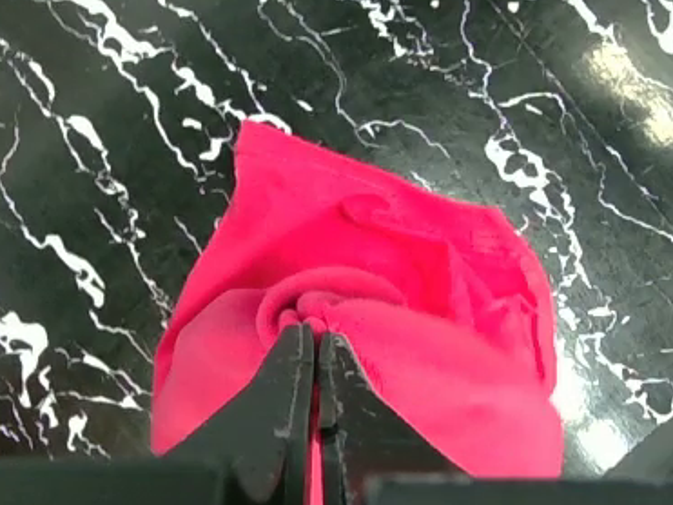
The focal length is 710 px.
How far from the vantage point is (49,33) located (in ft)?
1.394

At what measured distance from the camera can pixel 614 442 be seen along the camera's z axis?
433 millimetres

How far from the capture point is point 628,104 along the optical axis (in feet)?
1.439

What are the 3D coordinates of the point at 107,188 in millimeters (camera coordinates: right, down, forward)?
(-138, -39, 424)

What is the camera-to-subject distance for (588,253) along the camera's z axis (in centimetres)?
43.5

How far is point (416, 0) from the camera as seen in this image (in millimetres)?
435

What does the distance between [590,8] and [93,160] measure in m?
0.320

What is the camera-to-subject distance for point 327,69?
1.415ft

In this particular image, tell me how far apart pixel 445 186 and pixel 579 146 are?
3.44 inches

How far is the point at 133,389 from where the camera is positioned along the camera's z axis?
0.421 m

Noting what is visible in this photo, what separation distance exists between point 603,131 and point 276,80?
0.203m

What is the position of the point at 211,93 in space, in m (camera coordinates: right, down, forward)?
(-0.076, -0.096, 0.428)

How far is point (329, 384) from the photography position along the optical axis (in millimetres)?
109

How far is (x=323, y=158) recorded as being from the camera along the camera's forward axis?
0.402 m

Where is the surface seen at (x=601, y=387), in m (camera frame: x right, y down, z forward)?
(0.162, 0.083, 0.434)

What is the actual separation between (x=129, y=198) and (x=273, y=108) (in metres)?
0.102

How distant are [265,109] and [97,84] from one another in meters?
0.103

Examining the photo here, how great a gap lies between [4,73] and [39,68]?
0.069 feet
